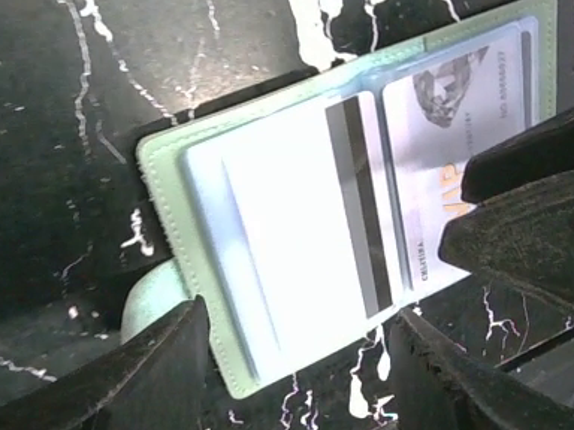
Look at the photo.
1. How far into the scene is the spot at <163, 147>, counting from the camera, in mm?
About 170 mm.
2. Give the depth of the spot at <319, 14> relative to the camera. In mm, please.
About 181 mm.
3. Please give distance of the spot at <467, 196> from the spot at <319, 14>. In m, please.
About 0.075 m.
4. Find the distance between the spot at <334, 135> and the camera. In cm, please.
About 18.6 cm.
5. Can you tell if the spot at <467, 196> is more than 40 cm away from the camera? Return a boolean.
False
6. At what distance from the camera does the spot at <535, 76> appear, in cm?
About 21.6 cm.
